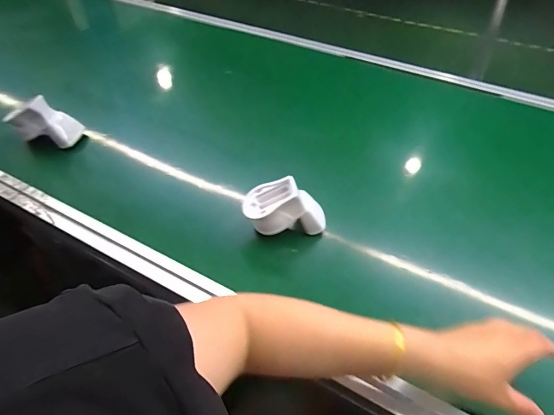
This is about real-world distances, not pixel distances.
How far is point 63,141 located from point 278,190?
0.446 metres

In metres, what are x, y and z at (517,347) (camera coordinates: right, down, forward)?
(0.239, 0.139, 0.337)

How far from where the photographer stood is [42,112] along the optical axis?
0.629m

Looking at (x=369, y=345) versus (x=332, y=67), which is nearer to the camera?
(x=369, y=345)

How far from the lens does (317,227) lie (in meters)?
0.542

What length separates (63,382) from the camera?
0.517ft

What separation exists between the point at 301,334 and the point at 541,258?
50.5 cm

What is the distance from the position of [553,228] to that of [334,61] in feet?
2.356

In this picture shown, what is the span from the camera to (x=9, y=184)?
59.9 centimetres

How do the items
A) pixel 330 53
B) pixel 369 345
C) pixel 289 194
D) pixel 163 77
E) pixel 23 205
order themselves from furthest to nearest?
pixel 163 77
pixel 330 53
pixel 23 205
pixel 289 194
pixel 369 345

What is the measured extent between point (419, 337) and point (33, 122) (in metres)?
0.724

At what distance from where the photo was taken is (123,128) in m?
1.622

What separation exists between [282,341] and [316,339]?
0.108 feet

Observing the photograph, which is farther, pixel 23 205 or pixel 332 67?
pixel 332 67

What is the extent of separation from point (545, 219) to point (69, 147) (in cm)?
87.7

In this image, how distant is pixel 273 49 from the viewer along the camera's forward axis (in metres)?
1.052

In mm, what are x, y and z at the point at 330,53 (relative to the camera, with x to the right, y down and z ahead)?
(156, -444, 990)

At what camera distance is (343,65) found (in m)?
0.990

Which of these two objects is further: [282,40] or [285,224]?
[282,40]

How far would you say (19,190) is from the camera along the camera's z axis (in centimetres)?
59.5

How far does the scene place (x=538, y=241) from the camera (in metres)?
0.591

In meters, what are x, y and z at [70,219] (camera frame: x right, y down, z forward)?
(-0.333, 0.020, 0.562)

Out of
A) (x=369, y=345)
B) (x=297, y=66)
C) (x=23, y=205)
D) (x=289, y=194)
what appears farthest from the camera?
(x=297, y=66)
